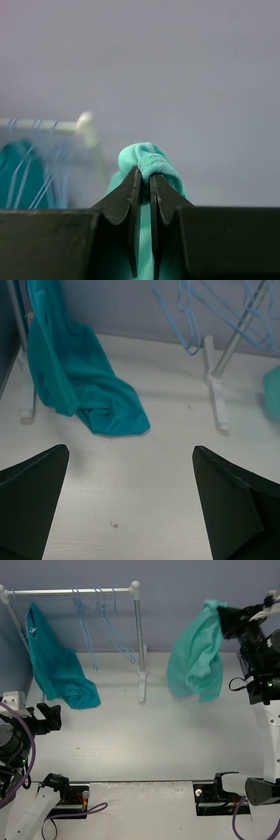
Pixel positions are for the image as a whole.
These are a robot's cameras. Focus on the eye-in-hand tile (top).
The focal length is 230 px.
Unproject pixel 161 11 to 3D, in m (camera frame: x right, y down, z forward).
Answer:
(0.042, -0.253, 0.449)

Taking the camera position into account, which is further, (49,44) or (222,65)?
(49,44)

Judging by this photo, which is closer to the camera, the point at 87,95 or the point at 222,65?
the point at 222,65

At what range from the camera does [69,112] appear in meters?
0.717

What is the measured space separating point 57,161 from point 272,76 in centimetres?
70.4

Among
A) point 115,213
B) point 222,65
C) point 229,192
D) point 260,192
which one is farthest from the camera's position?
point 229,192

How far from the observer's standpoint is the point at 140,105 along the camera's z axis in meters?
0.602

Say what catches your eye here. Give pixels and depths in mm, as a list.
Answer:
- t-shirt [148, 162]: 145 mm

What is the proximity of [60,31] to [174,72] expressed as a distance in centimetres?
30.3

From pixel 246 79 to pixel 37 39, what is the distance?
0.531m

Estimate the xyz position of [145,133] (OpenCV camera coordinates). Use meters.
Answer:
(0.014, -0.017, 0.646)

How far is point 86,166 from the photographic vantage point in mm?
801

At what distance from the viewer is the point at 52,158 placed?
831mm

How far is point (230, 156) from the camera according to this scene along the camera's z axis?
56.7 centimetres

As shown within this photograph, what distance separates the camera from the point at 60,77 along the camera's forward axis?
0.656m

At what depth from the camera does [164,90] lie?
1.802 feet

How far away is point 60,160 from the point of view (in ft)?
2.691

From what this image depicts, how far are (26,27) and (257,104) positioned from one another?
599 mm
